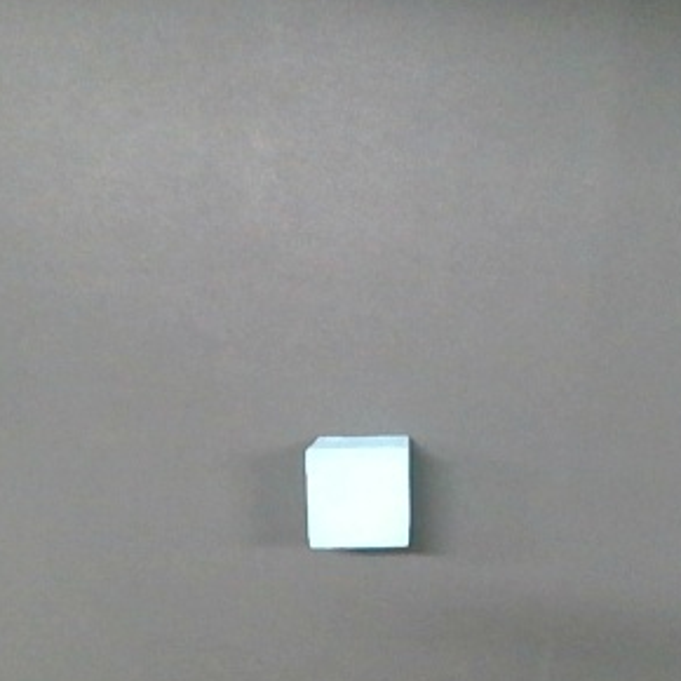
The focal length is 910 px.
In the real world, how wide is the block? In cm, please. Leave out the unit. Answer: 6
